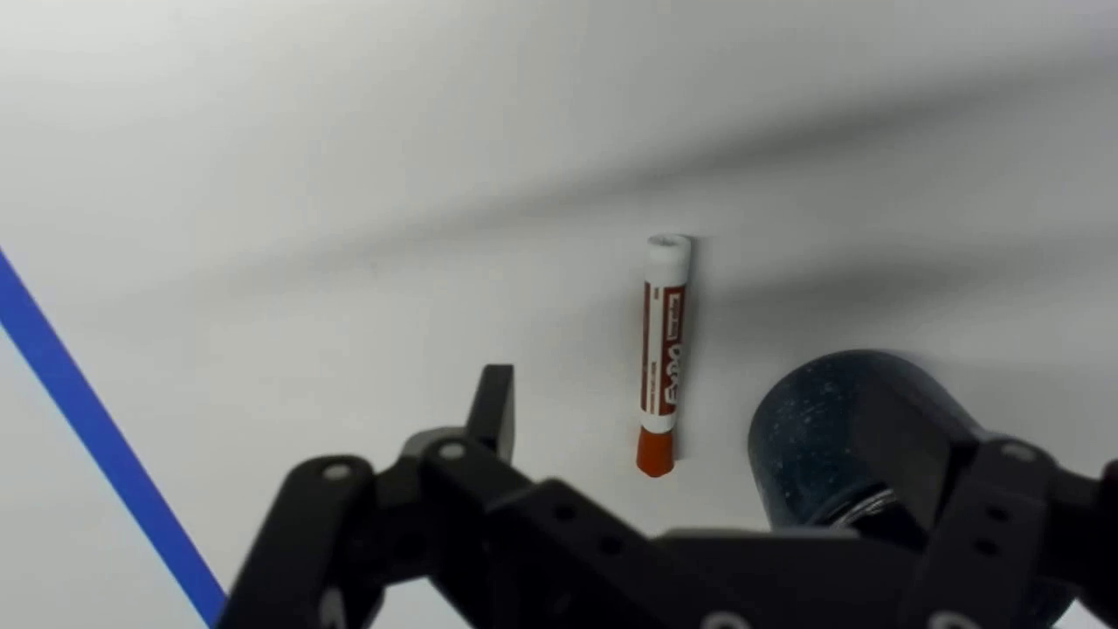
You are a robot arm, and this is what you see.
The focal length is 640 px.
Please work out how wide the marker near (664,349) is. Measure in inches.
It's about 0.8 in across.
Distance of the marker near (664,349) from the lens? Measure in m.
0.283 m.
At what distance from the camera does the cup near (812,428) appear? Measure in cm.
I'd estimate 25.8 cm.
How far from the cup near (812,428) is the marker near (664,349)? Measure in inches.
2.7 in
